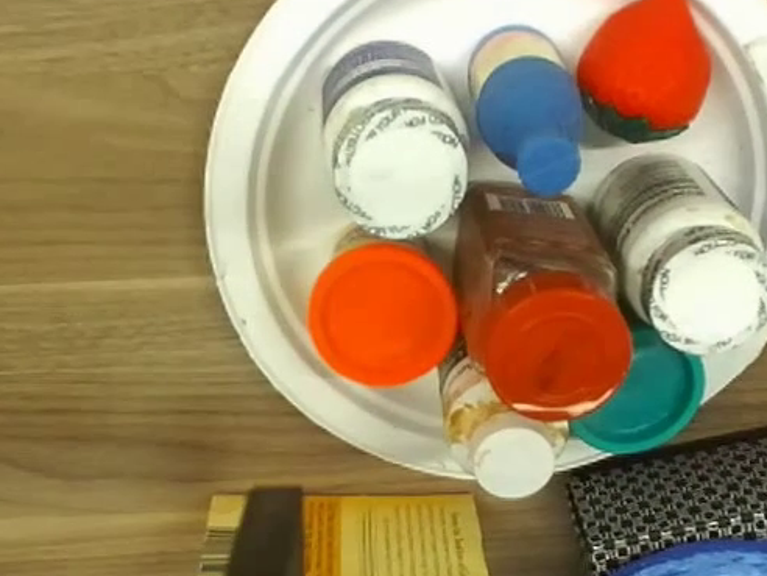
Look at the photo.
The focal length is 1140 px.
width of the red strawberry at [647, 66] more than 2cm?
yes

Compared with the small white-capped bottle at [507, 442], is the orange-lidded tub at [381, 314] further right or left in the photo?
left

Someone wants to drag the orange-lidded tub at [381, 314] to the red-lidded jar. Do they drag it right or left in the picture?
right

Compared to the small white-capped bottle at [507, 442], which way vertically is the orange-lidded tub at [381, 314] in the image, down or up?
up

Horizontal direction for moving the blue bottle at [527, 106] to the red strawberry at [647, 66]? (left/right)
right

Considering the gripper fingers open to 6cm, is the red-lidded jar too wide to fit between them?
no

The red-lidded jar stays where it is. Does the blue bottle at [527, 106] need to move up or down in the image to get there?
down

